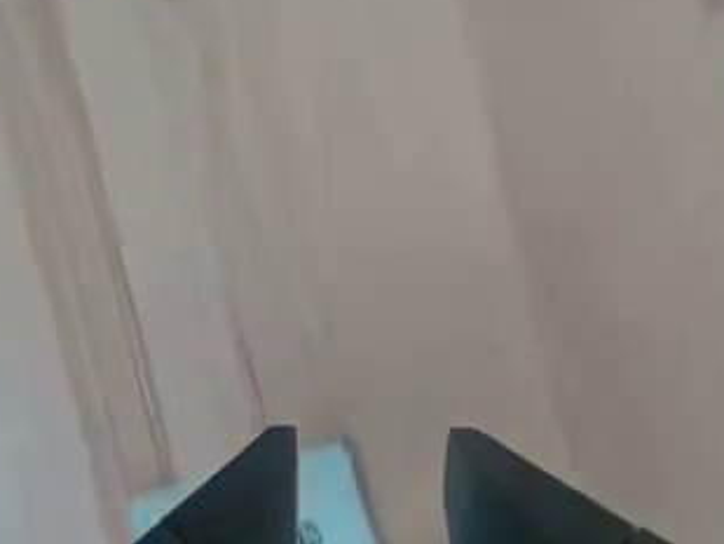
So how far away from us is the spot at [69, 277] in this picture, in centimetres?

Measured from the camera, the spot at [69, 277] is 19.3 centimetres away.

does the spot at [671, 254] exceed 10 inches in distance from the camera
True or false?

false

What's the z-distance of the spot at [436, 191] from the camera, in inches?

In camera coordinates, the spot at [436, 191] has a depth of 6.8 inches.

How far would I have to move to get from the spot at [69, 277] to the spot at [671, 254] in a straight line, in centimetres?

Measured in 3D, the distance from the spot at [69, 277] to the spot at [671, 254] is 14.4 centimetres.

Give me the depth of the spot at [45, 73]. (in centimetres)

The spot at [45, 73] has a depth from the camera of 19.1 centimetres.

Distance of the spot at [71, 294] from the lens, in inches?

The camera sees the spot at [71, 294] at a depth of 7.6 inches.

